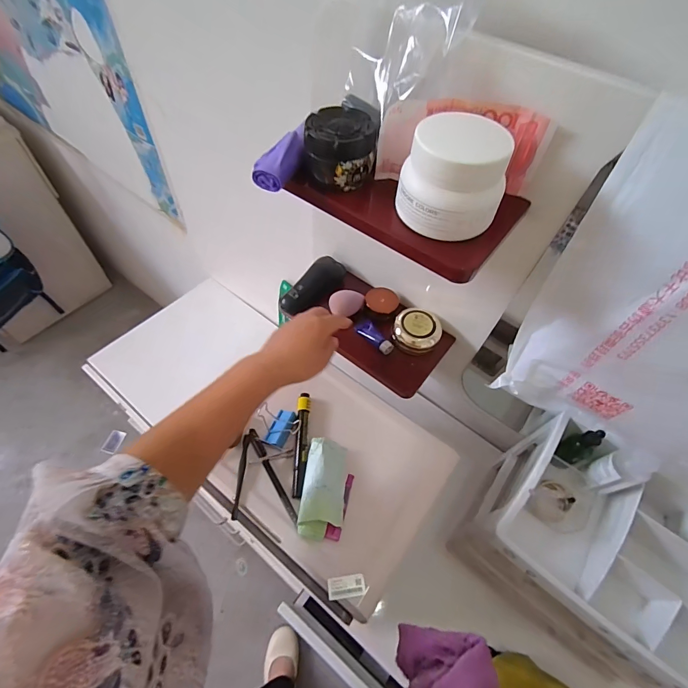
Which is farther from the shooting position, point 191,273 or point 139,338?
point 191,273

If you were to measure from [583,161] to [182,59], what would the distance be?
32.77 inches

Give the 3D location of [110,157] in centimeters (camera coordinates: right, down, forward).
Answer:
(-79.9, -63.8, 126.5)

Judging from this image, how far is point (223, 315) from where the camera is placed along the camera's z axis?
114.4cm

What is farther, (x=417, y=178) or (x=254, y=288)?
(x=254, y=288)

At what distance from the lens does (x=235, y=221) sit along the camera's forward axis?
3.421 ft

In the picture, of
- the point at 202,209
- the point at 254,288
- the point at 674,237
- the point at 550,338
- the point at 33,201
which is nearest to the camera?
the point at 674,237

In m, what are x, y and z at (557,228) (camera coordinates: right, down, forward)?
(0.212, -0.114, 0.368)

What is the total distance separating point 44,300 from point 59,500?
67.82 inches

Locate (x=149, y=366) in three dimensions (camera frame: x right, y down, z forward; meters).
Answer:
(-0.552, 0.064, 1.053)

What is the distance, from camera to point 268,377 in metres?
0.378

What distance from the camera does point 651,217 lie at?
0.305 m

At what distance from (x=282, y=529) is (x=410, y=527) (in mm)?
156

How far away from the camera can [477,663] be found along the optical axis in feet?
1.004

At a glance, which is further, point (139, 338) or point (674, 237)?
point (139, 338)

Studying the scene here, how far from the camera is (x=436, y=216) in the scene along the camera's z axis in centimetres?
31.2

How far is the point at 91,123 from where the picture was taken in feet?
3.834

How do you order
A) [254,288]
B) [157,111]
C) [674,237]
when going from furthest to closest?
[254,288]
[157,111]
[674,237]

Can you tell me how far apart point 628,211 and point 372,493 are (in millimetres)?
398

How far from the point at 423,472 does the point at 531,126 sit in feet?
1.293

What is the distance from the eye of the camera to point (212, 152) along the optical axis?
913 mm

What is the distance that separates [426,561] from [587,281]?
1.860 feet

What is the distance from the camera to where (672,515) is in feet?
1.618
